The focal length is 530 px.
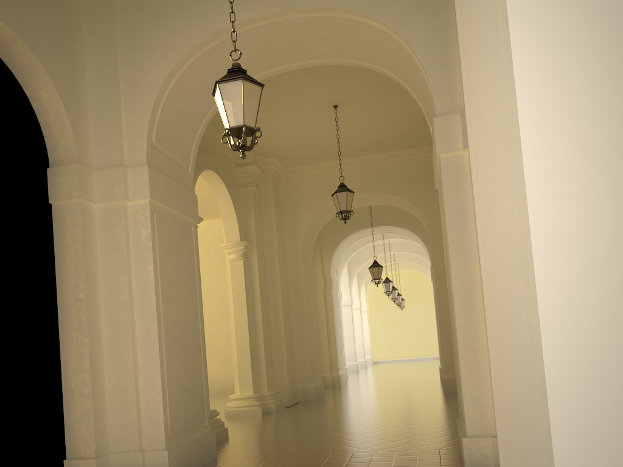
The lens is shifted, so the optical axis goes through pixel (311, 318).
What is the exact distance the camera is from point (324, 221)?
1612cm

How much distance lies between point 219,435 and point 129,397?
3249mm

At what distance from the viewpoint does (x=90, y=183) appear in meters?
6.68

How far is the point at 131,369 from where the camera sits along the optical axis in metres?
6.61

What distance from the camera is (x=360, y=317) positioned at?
105 feet

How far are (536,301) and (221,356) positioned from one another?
758 inches

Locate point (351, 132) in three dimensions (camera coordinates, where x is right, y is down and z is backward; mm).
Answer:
(962, -4481, -12856)

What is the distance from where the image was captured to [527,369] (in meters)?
1.76

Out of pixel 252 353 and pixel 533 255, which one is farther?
pixel 252 353

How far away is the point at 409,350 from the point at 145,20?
35.6 m

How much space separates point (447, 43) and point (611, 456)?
578 centimetres

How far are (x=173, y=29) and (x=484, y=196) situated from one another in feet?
19.3

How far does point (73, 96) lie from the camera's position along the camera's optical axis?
21.6 ft

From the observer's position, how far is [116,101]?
22.2 ft

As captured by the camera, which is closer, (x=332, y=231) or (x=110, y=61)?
(x=110, y=61)

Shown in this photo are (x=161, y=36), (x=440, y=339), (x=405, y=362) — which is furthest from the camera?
(x=405, y=362)

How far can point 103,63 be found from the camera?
683 cm

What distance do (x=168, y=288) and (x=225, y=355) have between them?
1338cm

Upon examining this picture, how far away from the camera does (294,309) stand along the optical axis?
15.1 meters

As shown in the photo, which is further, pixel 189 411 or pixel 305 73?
pixel 305 73

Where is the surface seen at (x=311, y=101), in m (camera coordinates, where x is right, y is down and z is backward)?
(0.01, -4.50, -11.02)

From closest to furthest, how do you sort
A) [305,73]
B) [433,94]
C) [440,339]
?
[433,94] → [305,73] → [440,339]

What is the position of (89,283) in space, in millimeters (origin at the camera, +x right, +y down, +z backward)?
(-2725, -435, -6547)
